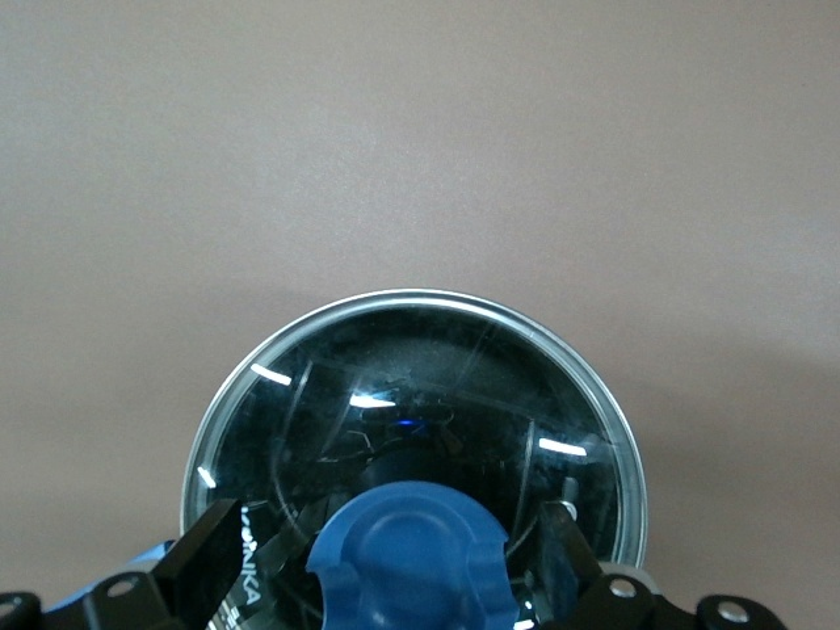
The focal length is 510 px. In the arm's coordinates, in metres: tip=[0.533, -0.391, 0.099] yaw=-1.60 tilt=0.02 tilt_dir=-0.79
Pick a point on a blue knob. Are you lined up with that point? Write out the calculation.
Blue knob: pixel (410, 558)
Spot straight below the gripper: (392, 513)
Offset right in the image ≈ 0.006 m
Offset up in the image ≈ -0.003 m
Image right, in the arm's axes = (cos(yaw), sin(yaw)) = (cos(-1.60), sin(-1.60)) = (-0.029, -1.000)
Image up, in the arm's axes = (-sin(yaw), cos(yaw)) = (1.000, -0.029)
Move = offset right * image right + offset up * image up = 0.006 * (-0.029, -1.000) + (-0.003) * (1.000, -0.029) = (-0.003, -0.006) m
New position = tip + move = (0.533, -0.391) + (-0.003, -0.006) = (0.530, -0.397) m
Length of the move = sqrt((-0.003)^2 + (-0.006)^2) = 0.007 m
Lined up (within 0.02 m)? 0.007 < 0.02, so yes
